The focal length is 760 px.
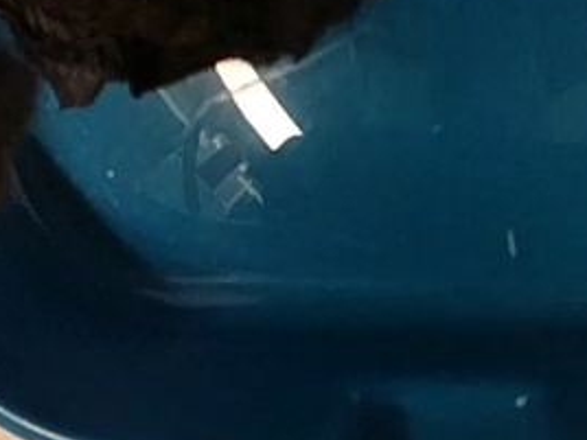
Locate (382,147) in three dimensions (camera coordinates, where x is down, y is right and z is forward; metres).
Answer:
(-0.008, 0.010, 0.082)

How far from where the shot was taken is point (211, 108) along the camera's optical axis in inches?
3.30

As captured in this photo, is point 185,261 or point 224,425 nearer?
point 224,425

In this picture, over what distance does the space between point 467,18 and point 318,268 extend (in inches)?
1.30

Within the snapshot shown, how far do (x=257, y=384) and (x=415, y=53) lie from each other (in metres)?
0.038

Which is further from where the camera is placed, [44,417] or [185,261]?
[185,261]

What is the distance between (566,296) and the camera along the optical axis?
8.2cm

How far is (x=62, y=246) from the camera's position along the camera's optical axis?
90mm

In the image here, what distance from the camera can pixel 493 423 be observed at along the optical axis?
6.8 cm

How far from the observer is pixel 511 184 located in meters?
0.080

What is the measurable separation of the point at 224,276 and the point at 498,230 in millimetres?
32

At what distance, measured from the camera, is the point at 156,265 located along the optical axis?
0.091 meters

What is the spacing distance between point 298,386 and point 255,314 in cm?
1.6

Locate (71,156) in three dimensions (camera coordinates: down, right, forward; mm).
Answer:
(-7, -27, 88)

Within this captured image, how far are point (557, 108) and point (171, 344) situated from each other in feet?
0.162

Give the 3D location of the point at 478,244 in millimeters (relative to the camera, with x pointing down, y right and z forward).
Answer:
(3, 21, 83)

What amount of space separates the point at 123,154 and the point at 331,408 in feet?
0.127

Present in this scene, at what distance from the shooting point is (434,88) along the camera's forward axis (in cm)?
7.8

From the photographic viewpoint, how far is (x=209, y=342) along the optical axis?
0.277 ft

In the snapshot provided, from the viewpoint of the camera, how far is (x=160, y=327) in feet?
0.286
